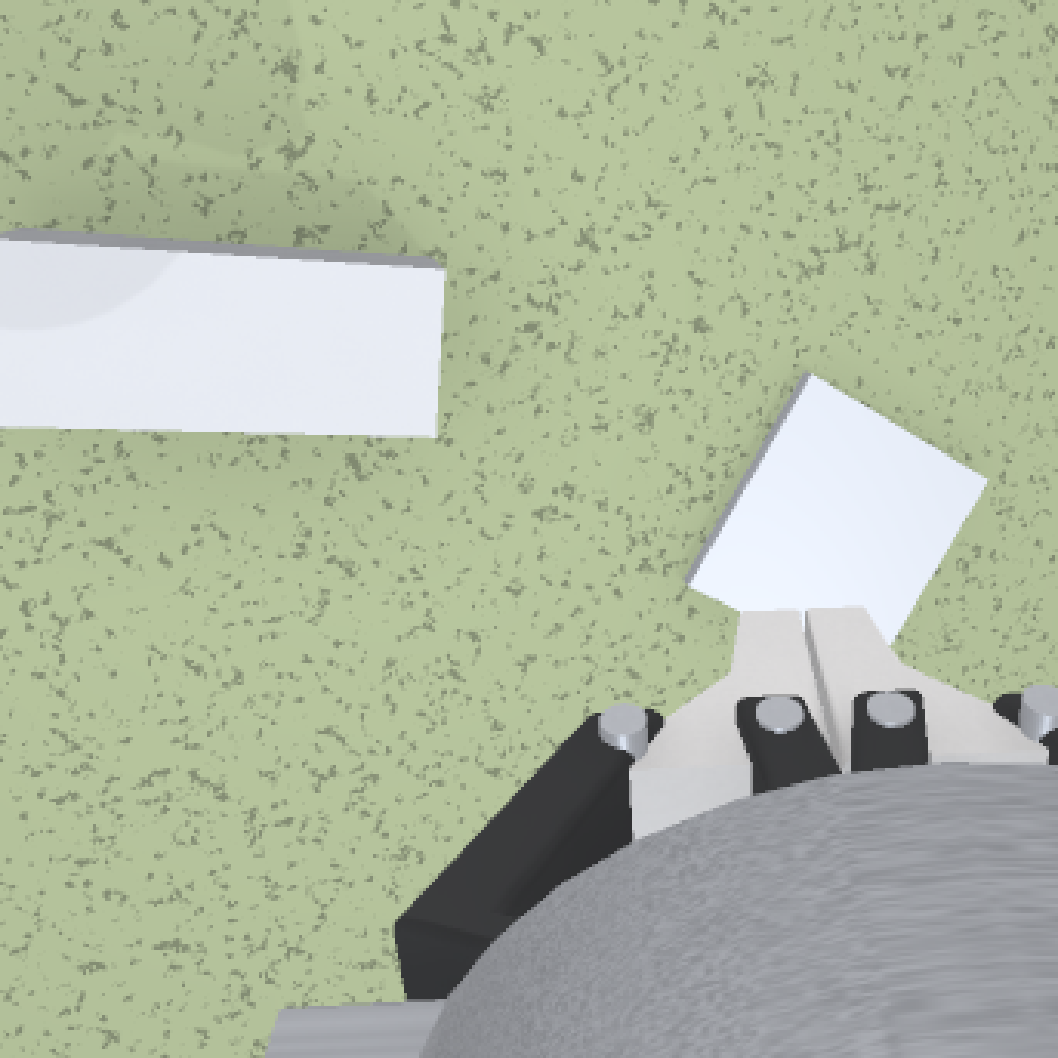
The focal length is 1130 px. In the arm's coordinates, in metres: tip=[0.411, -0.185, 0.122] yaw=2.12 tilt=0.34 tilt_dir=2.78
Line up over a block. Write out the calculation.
Block: pixel (208, 337)
Going straight down, the gripper lands at: (587, 439)
Gap right in the picture ≈ -0.067 m
Gap up in the picture ≈ 0.032 m
Picture right, in the arm's axes = (cos(yaw), sin(yaw)) = (cos(2.12), sin(2.12)) = (-0.522, 0.853)
Picture up, in the arm's axes = (-sin(yaw), cos(yaw)) = (-0.853, -0.522)
Move = gap right · picture right + gap up · picture up = -0.067 · (-0.522, 0.853) + 0.032 · (-0.853, -0.522) = (0.008, -0.074) m
New position = tip + move = (0.411, -0.185) + (0.008, -0.074) = (0.419, -0.259) m
Length of the move = √(0.008² + (-0.074)²) = 0.074 m
Lined up already (within 0.02 m)? 0.074 ≥ 0.02, so no
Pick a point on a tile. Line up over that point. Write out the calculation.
Tile: pixel (837, 513)
Going straight down, the gripper lands at: (587, 439)
Gap right in the picture ≈ 0.055 m
Gap up in the picture ≈ -0.023 m
Picture right, in the arm's axes = (cos(yaw), sin(yaw)) = (cos(2.12), sin(2.12)) = (-0.522, 0.853)
Picture up, in the arm's axes = (-sin(yaw), cos(yaw)) = (-0.853, -0.522)
Move = gap right · picture right + gap up · picture up = 0.055 · (-0.522, 0.853) + (-0.023) · (-0.853, -0.522) = (-0.009, 0.059) m
New position = tip + move = (0.411, -0.185) + (-0.009, 0.059) = (0.402, -0.126) m
Length of the move = √((-0.009)² + 0.059²) = 0.060 m
Lined up already (within 0.02 m)? 0.060 ≥ 0.02, so no
